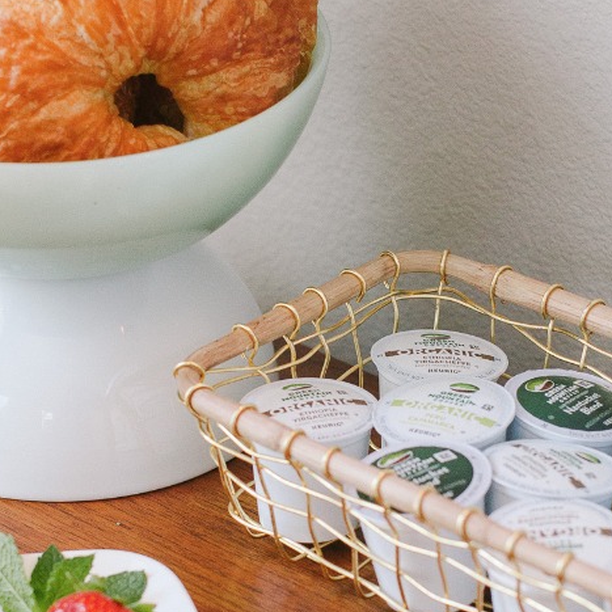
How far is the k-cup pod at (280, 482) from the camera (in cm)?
77.3
